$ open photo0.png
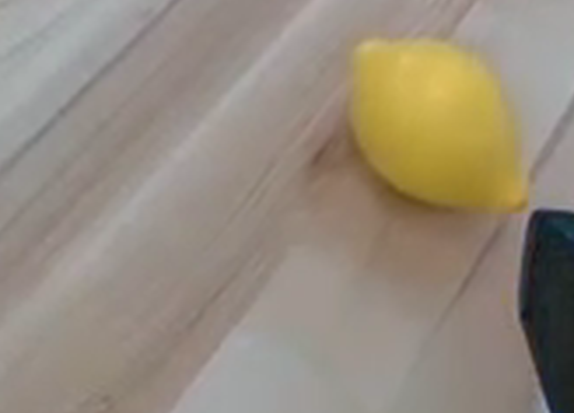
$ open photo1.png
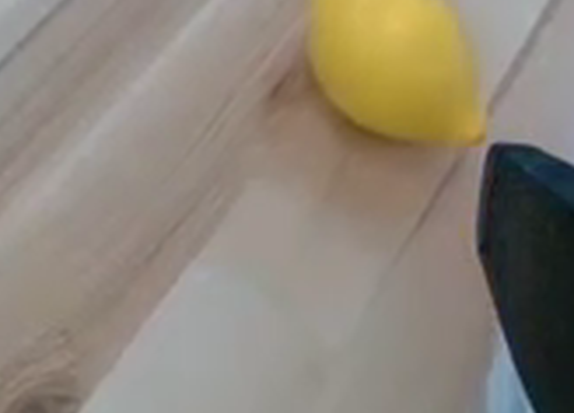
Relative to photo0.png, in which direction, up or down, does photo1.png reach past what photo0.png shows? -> down
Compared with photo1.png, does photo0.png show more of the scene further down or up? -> up
